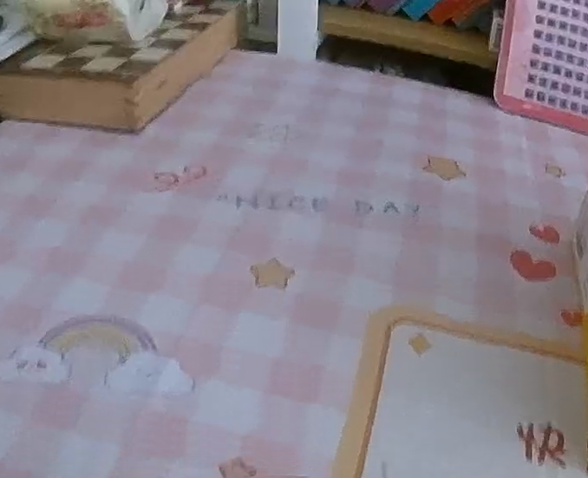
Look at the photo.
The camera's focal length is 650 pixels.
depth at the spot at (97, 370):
0.314 metres
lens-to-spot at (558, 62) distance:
0.609 metres
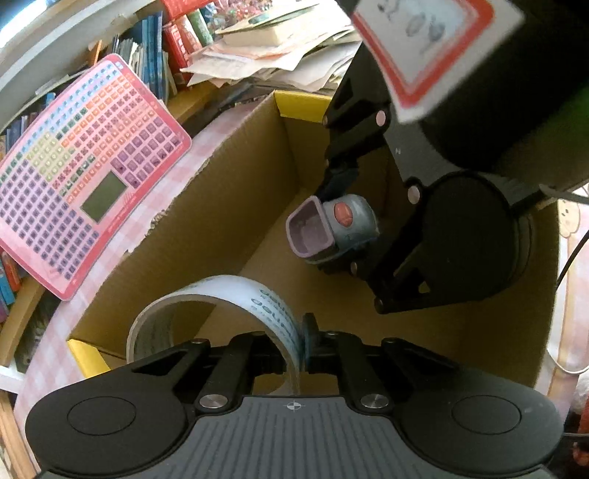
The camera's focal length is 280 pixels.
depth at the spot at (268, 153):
0.214 metres
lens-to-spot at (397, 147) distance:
0.101 metres
